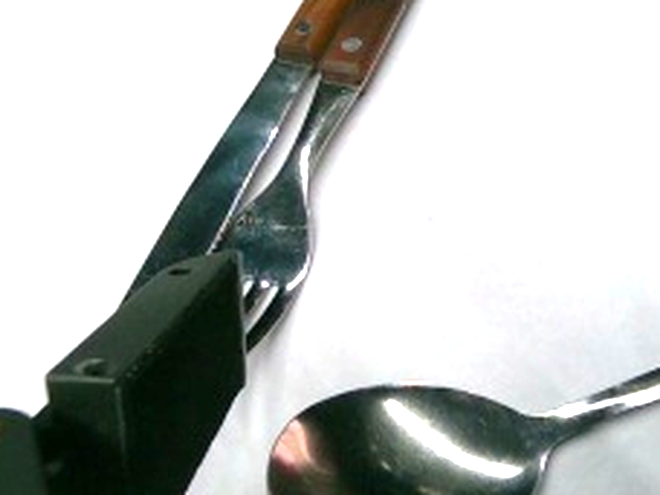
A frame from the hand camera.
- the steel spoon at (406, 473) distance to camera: 0.106 m
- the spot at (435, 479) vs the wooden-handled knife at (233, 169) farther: the wooden-handled knife at (233, 169)
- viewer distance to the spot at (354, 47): 0.179 m
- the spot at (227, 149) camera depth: 0.170 m
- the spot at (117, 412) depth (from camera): 0.064 m
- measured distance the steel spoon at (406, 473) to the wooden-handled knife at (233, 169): 0.091 m
